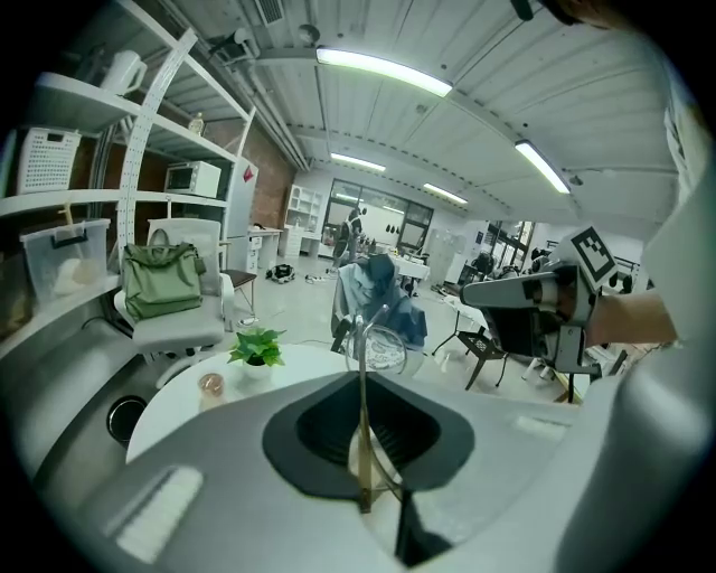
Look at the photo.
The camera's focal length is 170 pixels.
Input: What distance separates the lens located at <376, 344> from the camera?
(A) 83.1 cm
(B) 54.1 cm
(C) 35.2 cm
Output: (A)
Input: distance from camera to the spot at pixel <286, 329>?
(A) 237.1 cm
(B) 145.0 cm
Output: (B)
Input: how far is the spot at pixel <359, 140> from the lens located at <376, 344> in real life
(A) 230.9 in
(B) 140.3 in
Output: (B)
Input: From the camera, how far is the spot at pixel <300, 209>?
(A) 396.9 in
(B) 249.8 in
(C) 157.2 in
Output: (C)
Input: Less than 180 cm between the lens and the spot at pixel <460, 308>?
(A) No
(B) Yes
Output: (B)
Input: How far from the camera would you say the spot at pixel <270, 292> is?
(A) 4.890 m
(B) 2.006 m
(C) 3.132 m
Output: (B)
